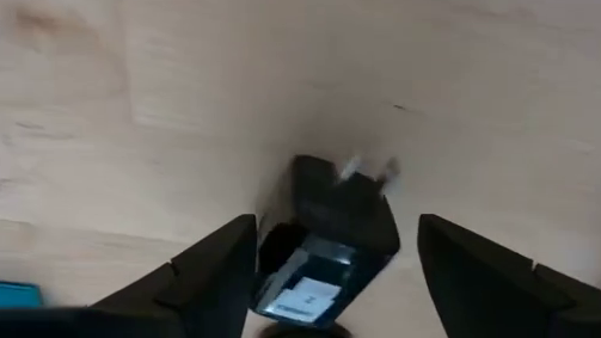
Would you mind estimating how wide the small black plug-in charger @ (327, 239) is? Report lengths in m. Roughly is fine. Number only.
0.03
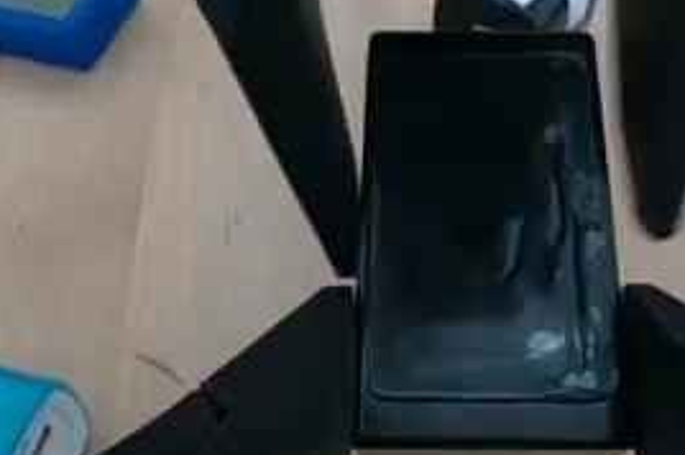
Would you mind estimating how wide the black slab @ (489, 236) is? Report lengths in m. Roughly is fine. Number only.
0.03
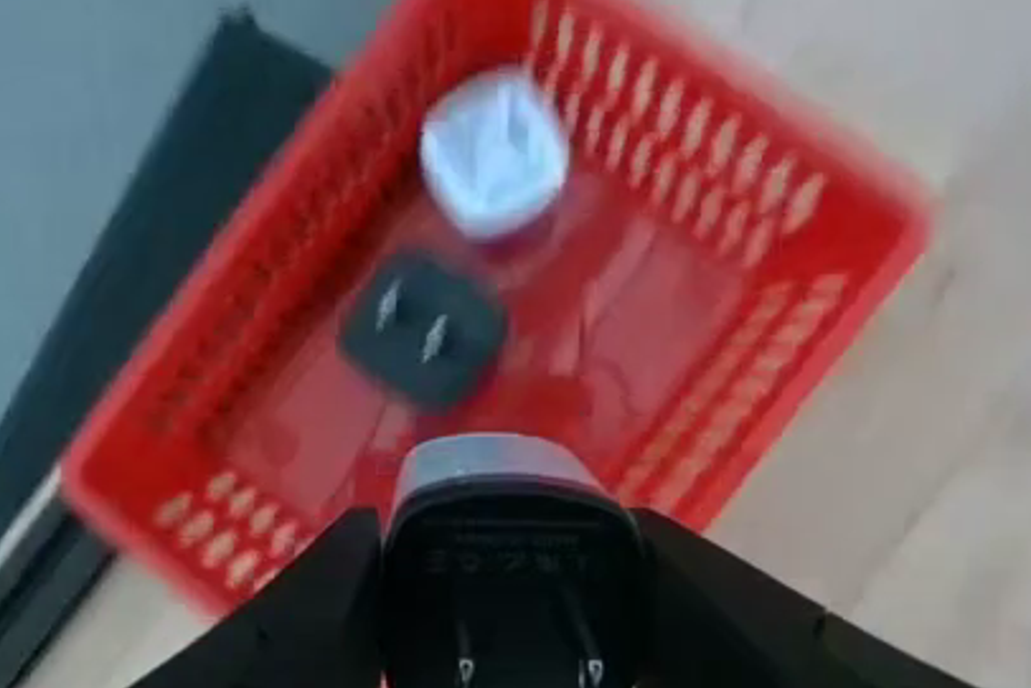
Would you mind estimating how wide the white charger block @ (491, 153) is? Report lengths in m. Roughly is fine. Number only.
0.03
